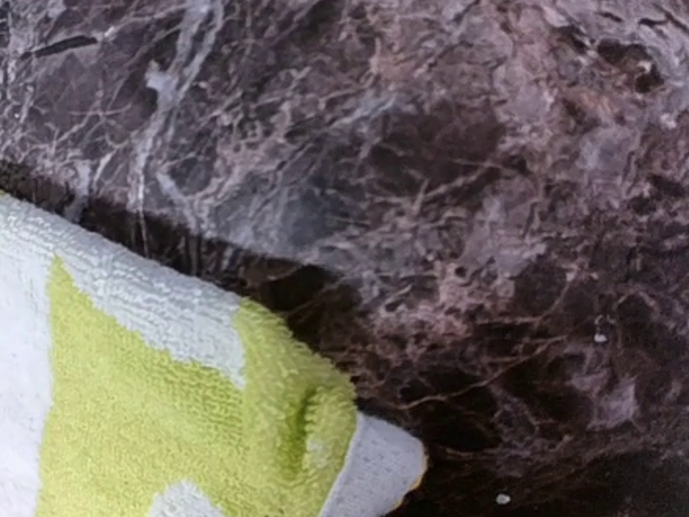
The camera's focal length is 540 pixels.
Give me the depth of the spot at pixel [79, 267].
a: 10 cm
b: 14 cm
a
how far the spot at pixel [587, 182] from the spot at pixel [230, 101]
a: 26 cm
b: 12 cm
c: 6 cm
c
Let me know the depth of the spot at pixel [483, 107].
a: 12 cm
b: 8 cm
b
If I'm looking through this camera, how far away is the spot at pixel [230, 101]?
a: 17 cm
b: 9 cm
c: 35 cm
d: 70 cm
b
how far the spot at pixel [367, 166] from the spot at pixel [79, 267]
a: 9 cm
b: 18 cm
c: 6 cm
d: 12 cm
c
Determine whether the spot at pixel [315, 312] is located at a distance greater than 20 cm from the camera.
a: No
b: Yes
a
Please compute the straight-line distance between the spot at pixel [483, 107] and the spot at pixel [315, 312].
a: 4 cm
b: 13 cm
c: 8 cm
d: 23 cm
a
